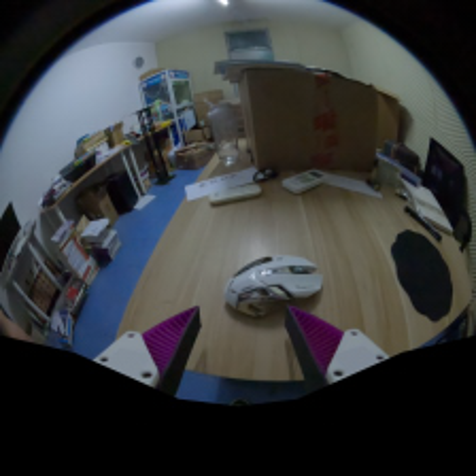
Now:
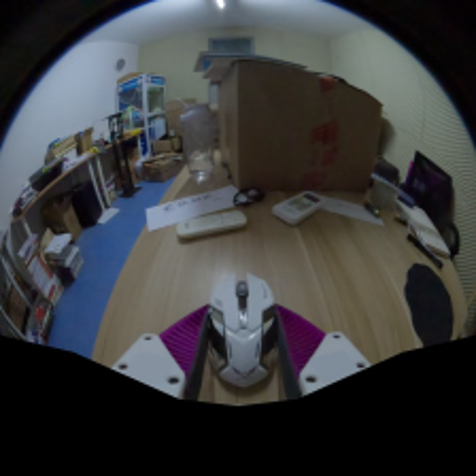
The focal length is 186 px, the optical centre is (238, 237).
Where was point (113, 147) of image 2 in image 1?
[145, 139]
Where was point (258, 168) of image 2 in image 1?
[272, 152]
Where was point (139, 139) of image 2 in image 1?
[170, 130]
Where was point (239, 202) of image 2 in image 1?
[257, 179]
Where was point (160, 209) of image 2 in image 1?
[196, 186]
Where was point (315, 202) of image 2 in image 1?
[318, 177]
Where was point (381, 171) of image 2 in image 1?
[401, 157]
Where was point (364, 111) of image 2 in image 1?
[360, 99]
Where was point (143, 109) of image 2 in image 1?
[171, 102]
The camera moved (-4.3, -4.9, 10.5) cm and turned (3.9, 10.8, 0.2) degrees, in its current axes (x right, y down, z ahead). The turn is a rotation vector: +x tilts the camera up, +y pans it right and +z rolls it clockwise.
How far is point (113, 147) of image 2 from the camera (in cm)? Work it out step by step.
In image 1: (145, 139)
Lens distortion: too large to triangulate
Depth by eye ≈ 174.9 cm
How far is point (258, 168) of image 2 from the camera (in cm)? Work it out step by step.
In image 1: (272, 152)
Lens distortion: too large to triangulate
Depth by eye ≈ 39.4 cm
